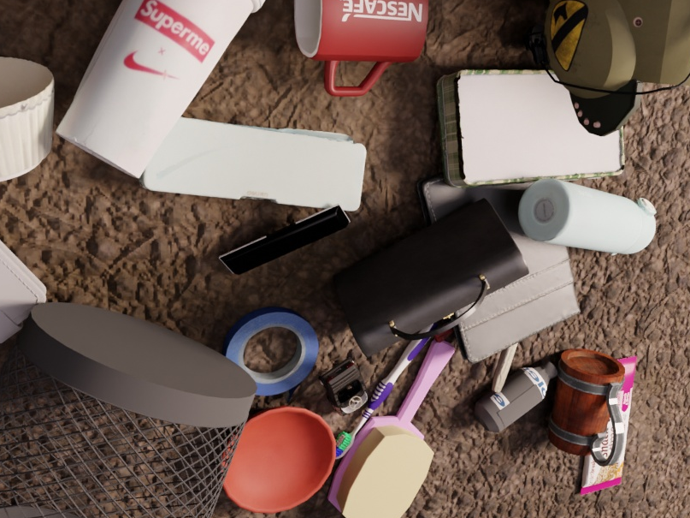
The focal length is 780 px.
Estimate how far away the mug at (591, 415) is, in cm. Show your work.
Edges: (595, 351), (596, 463)
Physical size ≈ 13.7 cm
Size in pixels = √((596 - 595)² + (463 - 351)²) = 112 px
Depth = focal length × physical size / size in pixels = 780 × 13.7 / 112 = 95.4 cm
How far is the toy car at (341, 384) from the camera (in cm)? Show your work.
Edges: (333, 366), (360, 408)
Physical size ≈ 5.2 cm
Size in pixels = √((360 - 333)² + (408 - 366)²) = 50 px
Depth = focal length × physical size / size in pixels = 780 × 5.2 / 50 = 81.1 cm
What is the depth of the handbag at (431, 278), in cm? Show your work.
Edges: (345, 319), (510, 234)
Physical size ≈ 17.0 cm
Size in pixels = √((510 - 345)² + (319 - 234)²) = 186 px
Depth = focal length × physical size / size in pixels = 780 × 17.0 / 186 = 71.3 cm
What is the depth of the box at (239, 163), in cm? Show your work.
Edges: (155, 153), (364, 176)
Physical size ≈ 19.0 cm
Size in pixels = √((364 - 155)² + (176 - 153)²) = 210 px
Depth = focal length × physical size / size in pixels = 780 × 19.0 / 210 = 70.6 cm
